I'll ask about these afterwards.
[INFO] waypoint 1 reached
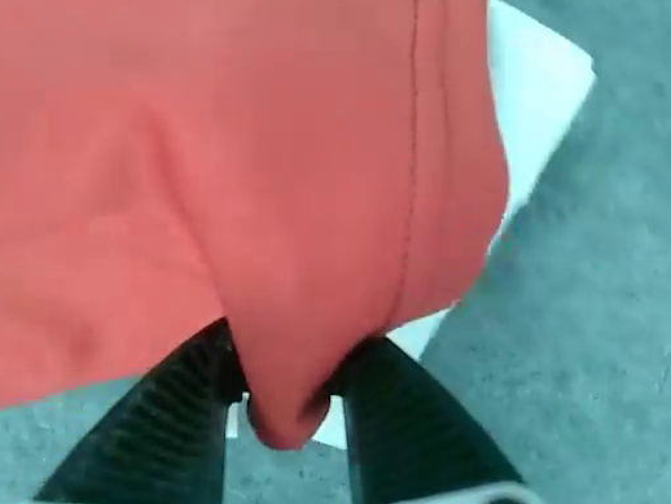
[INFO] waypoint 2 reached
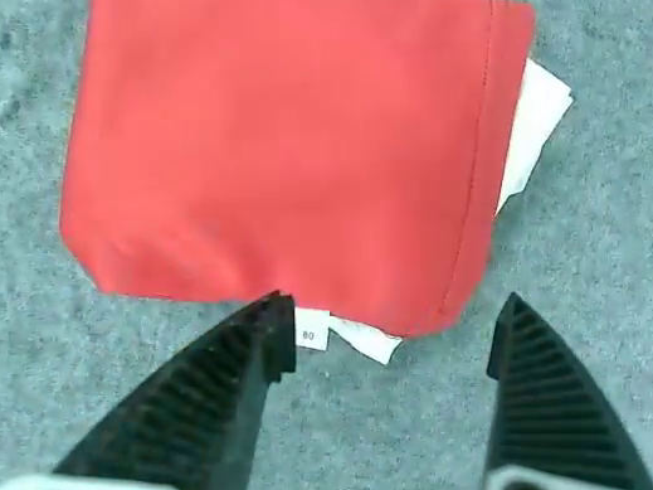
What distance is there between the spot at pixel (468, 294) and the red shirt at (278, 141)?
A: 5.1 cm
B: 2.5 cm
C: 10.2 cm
C: 10.2 cm
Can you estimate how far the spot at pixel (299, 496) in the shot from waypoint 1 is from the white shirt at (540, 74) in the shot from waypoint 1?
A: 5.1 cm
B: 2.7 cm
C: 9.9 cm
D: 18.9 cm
D: 18.9 cm
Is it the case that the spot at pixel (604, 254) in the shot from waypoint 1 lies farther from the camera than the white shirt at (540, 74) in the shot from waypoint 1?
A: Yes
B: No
A: Yes
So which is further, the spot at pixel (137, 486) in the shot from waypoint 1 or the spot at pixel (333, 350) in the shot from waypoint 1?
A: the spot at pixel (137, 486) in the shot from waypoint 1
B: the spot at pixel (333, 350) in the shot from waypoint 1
B: the spot at pixel (333, 350) in the shot from waypoint 1
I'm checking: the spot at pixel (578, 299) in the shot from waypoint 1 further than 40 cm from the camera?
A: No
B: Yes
A: No
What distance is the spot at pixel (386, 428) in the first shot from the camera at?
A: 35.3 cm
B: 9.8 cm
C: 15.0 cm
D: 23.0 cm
B: 9.8 cm
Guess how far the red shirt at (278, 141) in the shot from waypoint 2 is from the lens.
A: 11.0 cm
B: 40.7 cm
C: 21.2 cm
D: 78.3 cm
C: 21.2 cm
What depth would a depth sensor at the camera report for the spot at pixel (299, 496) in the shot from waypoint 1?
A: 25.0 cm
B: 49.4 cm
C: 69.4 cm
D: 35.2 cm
A: 25.0 cm
